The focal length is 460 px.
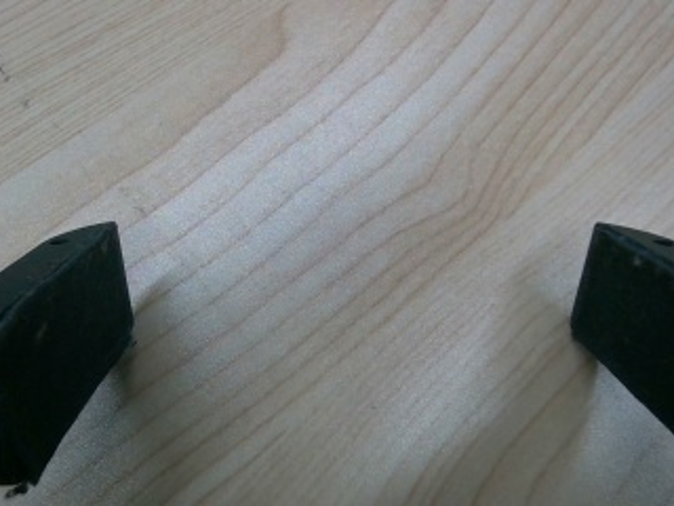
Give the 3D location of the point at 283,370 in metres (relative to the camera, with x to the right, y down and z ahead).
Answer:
(-0.011, 0.024, 0.092)

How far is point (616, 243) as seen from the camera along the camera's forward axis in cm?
7.3

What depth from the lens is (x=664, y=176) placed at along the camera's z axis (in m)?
0.113

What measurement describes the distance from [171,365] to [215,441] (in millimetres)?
17

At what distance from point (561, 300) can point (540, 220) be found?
0.019 m

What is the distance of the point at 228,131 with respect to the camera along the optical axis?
11.2 centimetres

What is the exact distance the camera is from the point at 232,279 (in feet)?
0.322

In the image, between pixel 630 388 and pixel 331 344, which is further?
pixel 331 344

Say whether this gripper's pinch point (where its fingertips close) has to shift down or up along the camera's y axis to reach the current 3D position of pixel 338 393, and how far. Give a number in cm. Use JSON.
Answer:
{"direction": "down", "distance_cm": 2.6}

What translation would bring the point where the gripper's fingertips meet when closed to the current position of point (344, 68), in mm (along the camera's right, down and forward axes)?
(-3, -51, 9)

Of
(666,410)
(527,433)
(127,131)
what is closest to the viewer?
(666,410)

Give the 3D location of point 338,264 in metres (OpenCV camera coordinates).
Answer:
(0.000, 0.003, 0.101)

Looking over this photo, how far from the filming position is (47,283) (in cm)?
5.9

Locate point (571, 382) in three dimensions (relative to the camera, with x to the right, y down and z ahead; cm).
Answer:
(4.7, 2.6, 9.3)

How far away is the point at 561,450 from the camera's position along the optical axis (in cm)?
8.9

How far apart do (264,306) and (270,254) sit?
1.2 centimetres

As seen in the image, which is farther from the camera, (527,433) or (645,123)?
(645,123)

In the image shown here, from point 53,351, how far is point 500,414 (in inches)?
3.10

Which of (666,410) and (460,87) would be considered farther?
(460,87)

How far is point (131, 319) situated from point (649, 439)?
0.105 m

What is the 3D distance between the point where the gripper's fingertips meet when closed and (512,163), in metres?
0.044

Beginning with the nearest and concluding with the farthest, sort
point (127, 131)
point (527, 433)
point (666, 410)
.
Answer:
1. point (666, 410)
2. point (527, 433)
3. point (127, 131)

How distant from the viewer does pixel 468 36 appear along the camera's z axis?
0.127 meters

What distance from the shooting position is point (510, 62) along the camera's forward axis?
124 mm

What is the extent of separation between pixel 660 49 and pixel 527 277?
8.1 cm

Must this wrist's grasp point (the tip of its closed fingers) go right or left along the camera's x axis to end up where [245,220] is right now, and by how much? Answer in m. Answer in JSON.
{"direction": "left", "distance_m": 0.026}

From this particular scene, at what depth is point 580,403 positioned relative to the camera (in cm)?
9.2
